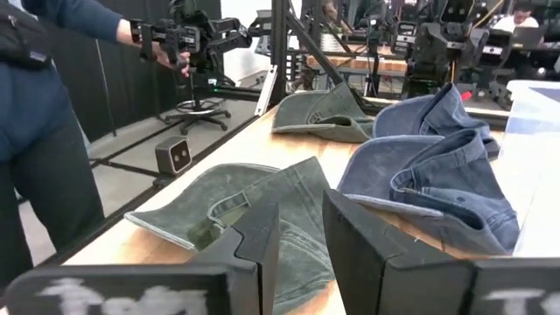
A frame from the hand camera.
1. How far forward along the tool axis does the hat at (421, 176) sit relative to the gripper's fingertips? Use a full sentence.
Looking down the gripper's axis, the fingertips are behind the hat at (421, 176) by 10.3 in.
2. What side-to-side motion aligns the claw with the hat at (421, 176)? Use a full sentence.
The side offset from the fingertips to the hat at (421, 176) works out to 7.3 in right.
